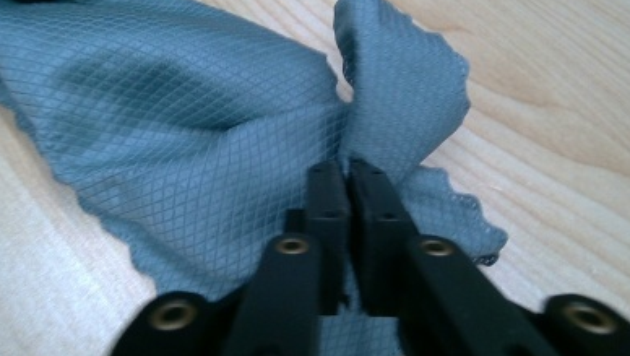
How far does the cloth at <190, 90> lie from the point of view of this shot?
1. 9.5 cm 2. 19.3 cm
1.
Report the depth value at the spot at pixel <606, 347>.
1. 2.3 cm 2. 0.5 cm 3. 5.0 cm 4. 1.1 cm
3.
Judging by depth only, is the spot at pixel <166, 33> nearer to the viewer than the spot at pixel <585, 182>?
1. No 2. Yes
2.
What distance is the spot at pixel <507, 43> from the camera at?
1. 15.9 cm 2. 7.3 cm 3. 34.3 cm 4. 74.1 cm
1.
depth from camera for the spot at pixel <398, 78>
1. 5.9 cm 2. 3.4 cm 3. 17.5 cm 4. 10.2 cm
4.
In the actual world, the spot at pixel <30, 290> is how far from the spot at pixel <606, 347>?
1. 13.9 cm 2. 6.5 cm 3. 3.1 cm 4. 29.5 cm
1.
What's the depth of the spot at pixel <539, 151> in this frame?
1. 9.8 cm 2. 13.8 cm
2.
